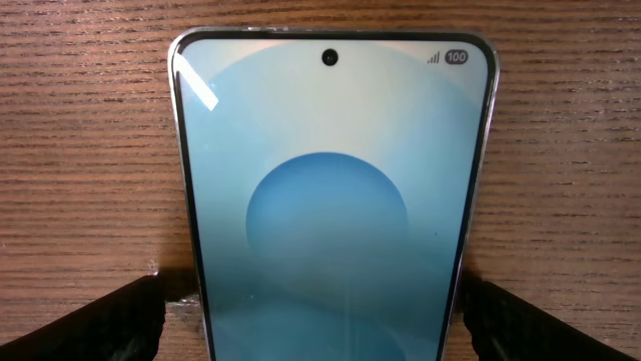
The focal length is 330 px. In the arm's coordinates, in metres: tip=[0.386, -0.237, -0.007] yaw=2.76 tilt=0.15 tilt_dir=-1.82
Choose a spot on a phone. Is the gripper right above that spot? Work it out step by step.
Phone: pixel (333, 119)
Spot straight below the gripper: (317, 296)
Error right in the picture ≈ 0.003 m
Error up in the picture ≈ 0.052 m
Picture right, in the arm's axes = (cos(yaw), sin(yaw)) = (cos(2.76), sin(2.76)) = (-0.928, 0.372)
Picture up, in the arm's axes = (-sin(yaw), cos(yaw)) = (-0.372, -0.928)
Move = error right × picture right + error up × picture up = 0.003 × (-0.928, 0.372) + 0.052 × (-0.372, -0.928) = (-0.022, -0.047) m
New position = tip + move = (0.386, -0.237) + (-0.022, -0.047) = (0.364, -0.284) m
Distance to move = √((-0.022)² + (-0.047)²) = 0.052 m
Lined up (within 0.02 m)? 0.052 ≥ 0.02, so no
